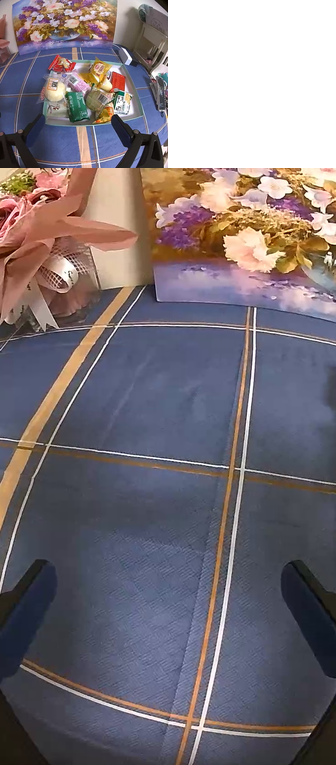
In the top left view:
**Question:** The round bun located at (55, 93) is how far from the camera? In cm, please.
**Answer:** 17.7 cm

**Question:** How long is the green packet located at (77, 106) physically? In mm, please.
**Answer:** 73 mm

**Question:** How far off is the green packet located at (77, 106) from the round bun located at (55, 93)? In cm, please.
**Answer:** 6.2 cm

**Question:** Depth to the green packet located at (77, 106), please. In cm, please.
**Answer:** 18.8 cm

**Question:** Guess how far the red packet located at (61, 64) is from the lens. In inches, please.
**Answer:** 9.7 in

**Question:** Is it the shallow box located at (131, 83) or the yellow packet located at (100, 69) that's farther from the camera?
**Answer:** The shallow box

